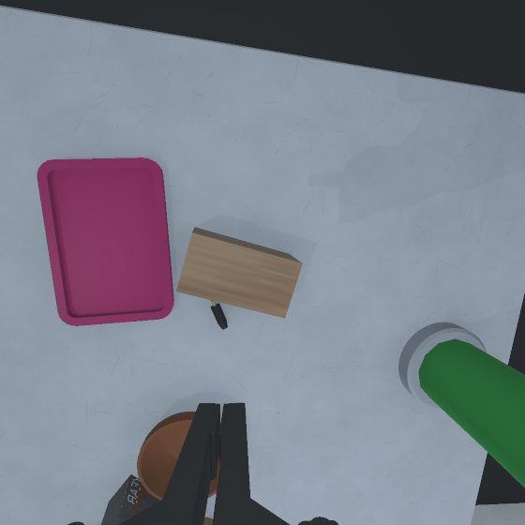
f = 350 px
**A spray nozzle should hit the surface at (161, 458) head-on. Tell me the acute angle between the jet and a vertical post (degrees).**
44

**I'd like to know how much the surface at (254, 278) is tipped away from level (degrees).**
0

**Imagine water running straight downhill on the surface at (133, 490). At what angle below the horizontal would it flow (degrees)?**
90

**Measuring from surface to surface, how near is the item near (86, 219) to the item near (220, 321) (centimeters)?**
3.1

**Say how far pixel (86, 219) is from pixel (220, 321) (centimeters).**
14.5

